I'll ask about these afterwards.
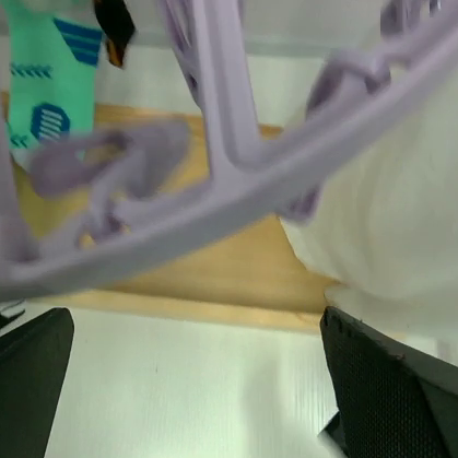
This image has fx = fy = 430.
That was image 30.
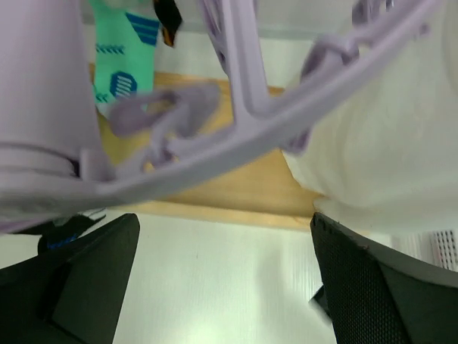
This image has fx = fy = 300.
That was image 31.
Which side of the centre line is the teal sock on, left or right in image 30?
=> left
